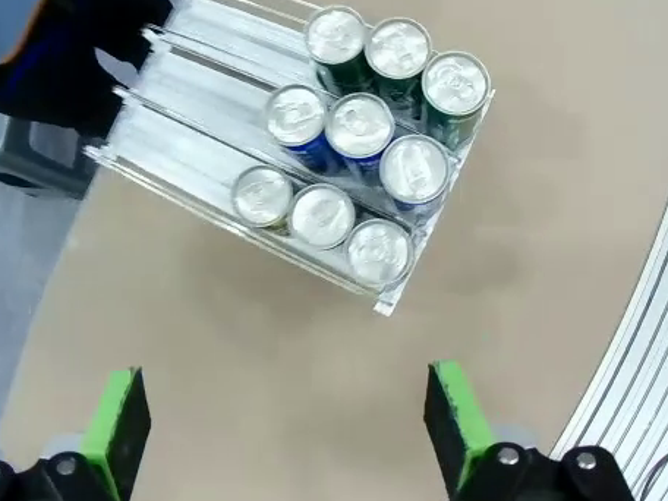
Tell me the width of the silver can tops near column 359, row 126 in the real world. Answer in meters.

0.052 m, roughly.

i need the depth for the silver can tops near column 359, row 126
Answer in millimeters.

I'd estimate 393 mm.

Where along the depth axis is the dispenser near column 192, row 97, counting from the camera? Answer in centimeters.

It's about 58.2 cm away.

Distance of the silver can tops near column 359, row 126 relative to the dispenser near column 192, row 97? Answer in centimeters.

Somewhere around 25.7 cm.

